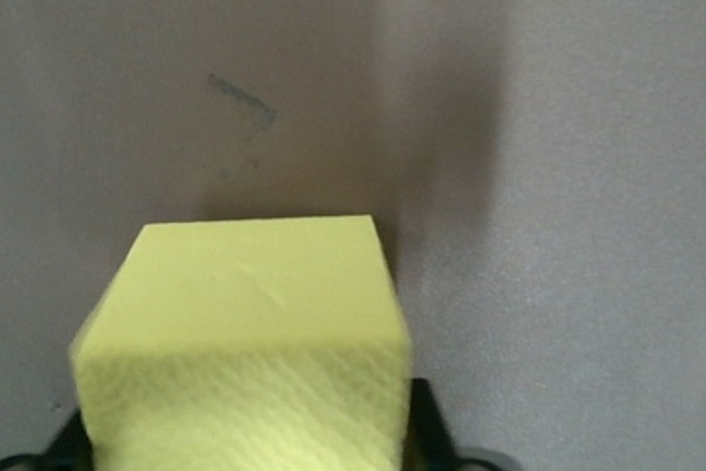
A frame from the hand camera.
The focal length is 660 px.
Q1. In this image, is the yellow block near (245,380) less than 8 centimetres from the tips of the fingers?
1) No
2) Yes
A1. 2)

